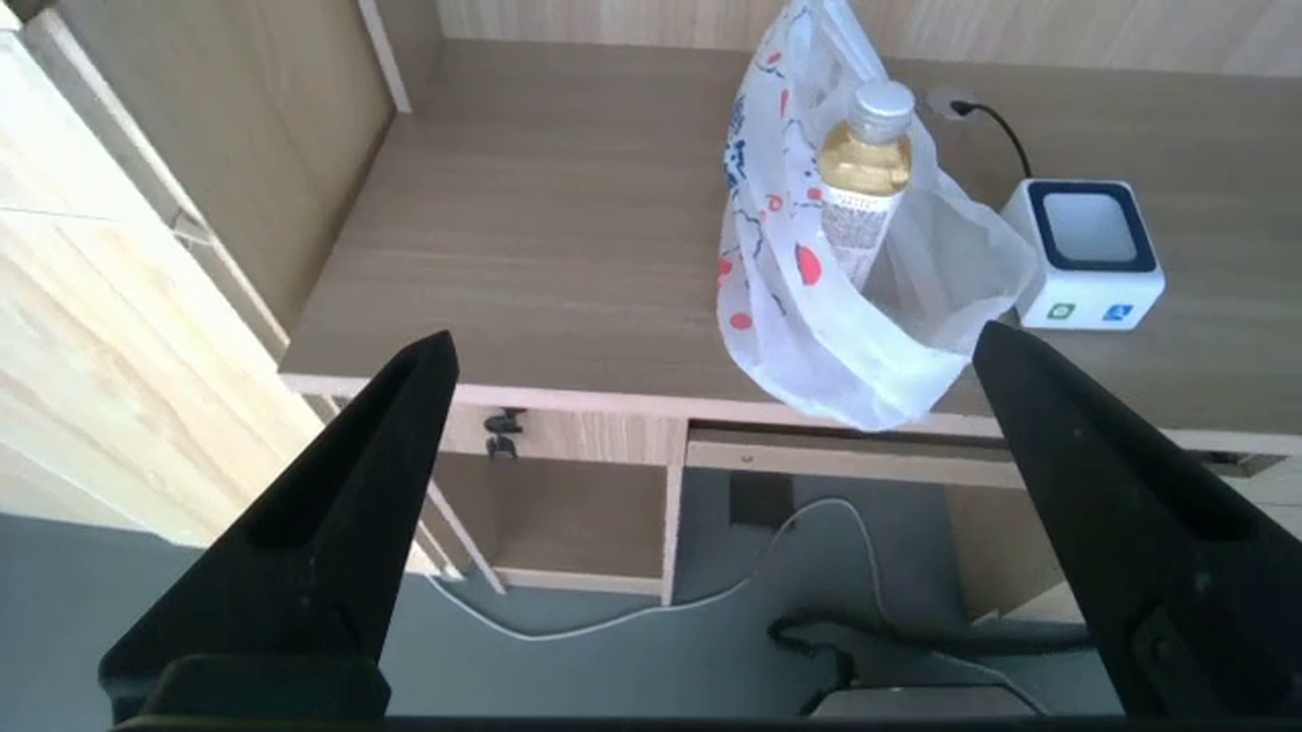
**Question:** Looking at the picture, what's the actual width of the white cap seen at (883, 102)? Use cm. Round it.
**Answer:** It's about 3 centimetres across.

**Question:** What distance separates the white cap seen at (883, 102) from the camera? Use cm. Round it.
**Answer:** About 40 centimetres from the camera.

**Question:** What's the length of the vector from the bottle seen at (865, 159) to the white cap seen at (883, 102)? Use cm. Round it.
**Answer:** Close to 3 centimetres.

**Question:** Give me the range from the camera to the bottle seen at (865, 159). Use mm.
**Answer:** Depth: 421 millimetres.

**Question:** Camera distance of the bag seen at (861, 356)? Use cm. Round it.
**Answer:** Approximately 42 centimetres.

